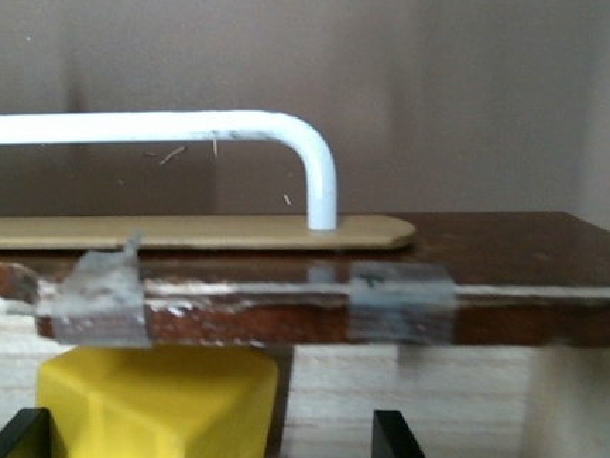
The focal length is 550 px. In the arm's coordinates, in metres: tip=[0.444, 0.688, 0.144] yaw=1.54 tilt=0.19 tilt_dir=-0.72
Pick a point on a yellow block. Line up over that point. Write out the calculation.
Yellow block: pixel (158, 455)
Where the gripper would land: (217, 423)
Error right in the picture ≈ -0.007 m
Error up in the picture ≈ 0.014 m (measured parallel to the ground, though from here the point appears below the landing spot)
Picture right, in the arm's axes = (cos(yaw), sin(yaw)) = (cos(1.54), sin(1.54)) = (0.031, 1.000)
Picture up, in the arm's axes = (-sin(yaw), cos(yaw)) = (-1.000, 0.031)
Move = error right * picture right + error up * picture up = -0.007 * (0.031, 1.000) + 0.014 * (-1.000, 0.031) = (-0.014, -0.007) m
Target = tip + move = (0.444, 0.688) + (-0.014, -0.007) = (0.430, 0.681) m
Length of the move = sqrt((-0.014)^2 + (-0.007)^2) = 0.016 m
Lined up before the move (within 0.02 m)? 0.016 < 0.02, so yes
